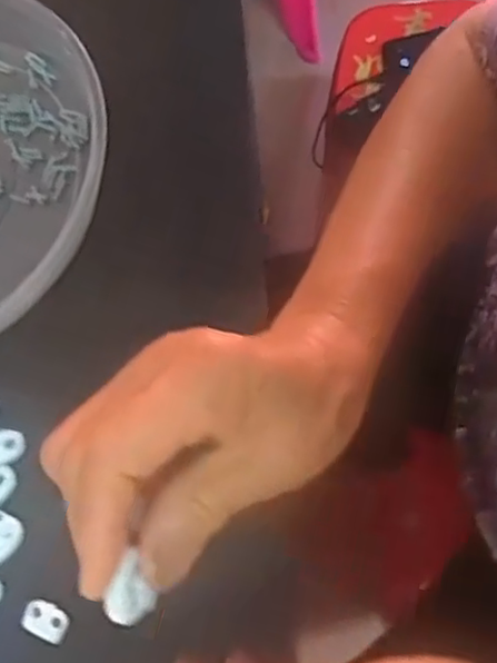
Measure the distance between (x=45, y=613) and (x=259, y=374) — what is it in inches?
6.80

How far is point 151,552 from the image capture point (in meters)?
0.234

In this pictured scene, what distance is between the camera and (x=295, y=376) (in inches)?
9.31

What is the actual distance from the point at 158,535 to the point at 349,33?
683 mm

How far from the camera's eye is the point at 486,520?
0.430m

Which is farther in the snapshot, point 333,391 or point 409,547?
point 409,547

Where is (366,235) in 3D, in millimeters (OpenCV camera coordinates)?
(51, -42, 295)

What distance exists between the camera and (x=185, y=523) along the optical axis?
23.6 centimetres

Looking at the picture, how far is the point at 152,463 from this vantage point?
0.220 m

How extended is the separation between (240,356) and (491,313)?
0.246 m

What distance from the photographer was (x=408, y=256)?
0.292 meters

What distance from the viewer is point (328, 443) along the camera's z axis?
0.802 ft

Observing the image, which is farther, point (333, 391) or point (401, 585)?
point (401, 585)

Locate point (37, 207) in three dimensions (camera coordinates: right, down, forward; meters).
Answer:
(-0.116, -0.070, 0.398)

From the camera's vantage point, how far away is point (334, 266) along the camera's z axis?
29.0cm

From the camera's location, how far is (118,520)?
223 millimetres

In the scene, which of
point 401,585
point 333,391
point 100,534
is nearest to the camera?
point 100,534

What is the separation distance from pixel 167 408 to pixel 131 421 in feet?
0.036

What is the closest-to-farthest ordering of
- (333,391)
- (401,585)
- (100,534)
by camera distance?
(100,534) → (333,391) → (401,585)

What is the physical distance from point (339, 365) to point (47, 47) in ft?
0.951

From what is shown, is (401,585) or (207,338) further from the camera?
(401,585)

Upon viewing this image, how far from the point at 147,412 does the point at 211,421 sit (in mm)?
21

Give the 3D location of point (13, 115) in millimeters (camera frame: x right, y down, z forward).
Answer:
(-136, -127, 415)
